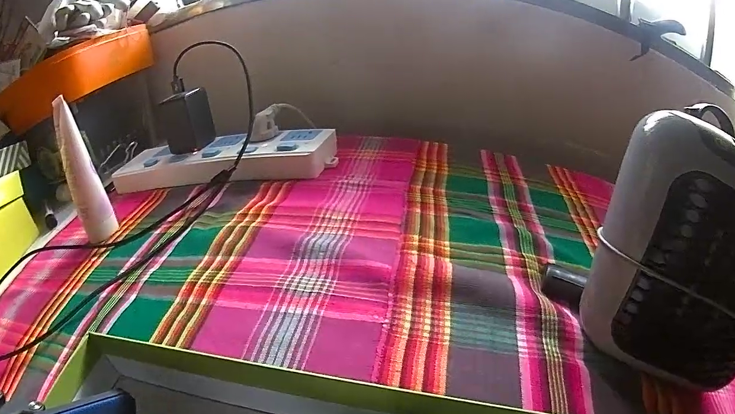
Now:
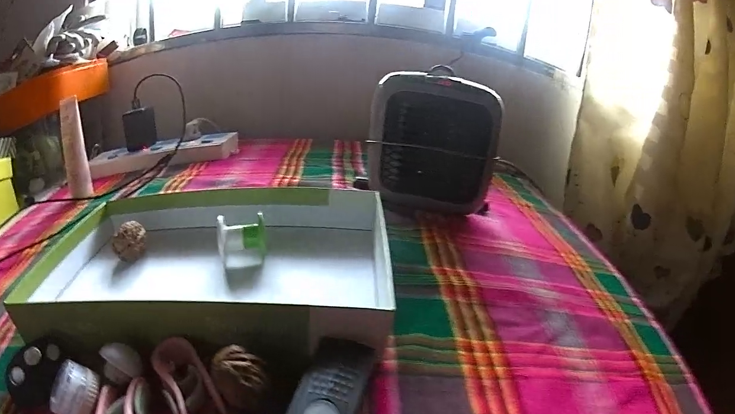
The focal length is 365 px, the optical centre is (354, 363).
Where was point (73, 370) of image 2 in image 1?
out of view
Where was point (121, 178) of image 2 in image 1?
[161, 198]
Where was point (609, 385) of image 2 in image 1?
out of view
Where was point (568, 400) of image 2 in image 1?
out of view
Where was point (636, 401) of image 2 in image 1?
out of view
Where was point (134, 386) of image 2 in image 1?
out of view
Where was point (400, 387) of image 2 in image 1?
out of view
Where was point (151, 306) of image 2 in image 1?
out of view
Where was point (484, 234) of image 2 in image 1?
out of view
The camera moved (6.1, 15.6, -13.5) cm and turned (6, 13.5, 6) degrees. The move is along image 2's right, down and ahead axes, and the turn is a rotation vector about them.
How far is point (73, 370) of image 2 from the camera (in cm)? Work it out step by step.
Same point in image 1: out of view, so can't triangulate
Estimated depth: about 13.5 cm
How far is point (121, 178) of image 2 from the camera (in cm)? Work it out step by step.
Same point in image 1: (161, 198)
Lens distortion: too large to triangulate
Estimated depth: about 39.3 cm
